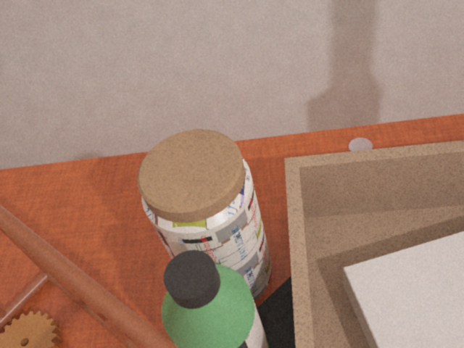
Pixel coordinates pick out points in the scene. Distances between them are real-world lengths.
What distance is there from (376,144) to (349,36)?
0.292m

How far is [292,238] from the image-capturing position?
33.4 cm

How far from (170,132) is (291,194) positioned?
21.08 inches

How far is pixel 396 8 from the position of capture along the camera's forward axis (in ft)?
2.187

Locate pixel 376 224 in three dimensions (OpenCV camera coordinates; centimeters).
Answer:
(12.6, 4.4, 41.1)

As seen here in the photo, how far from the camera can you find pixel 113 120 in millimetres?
840

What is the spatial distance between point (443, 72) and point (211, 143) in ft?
1.913

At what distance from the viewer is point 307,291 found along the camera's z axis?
1.007ft

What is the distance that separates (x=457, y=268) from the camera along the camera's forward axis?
34.3 cm

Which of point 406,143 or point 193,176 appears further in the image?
point 406,143

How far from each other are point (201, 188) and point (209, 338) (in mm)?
87

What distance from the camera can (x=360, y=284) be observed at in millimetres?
348

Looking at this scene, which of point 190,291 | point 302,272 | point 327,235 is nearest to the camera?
point 190,291

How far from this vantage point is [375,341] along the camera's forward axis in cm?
32.2

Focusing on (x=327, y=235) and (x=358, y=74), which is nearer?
(x=327, y=235)

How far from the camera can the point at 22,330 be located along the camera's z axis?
0.397m

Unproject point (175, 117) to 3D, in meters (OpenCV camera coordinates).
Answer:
(-0.101, -0.099, 0.834)

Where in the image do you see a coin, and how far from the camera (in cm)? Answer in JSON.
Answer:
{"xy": [359, 144], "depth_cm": 47.2}
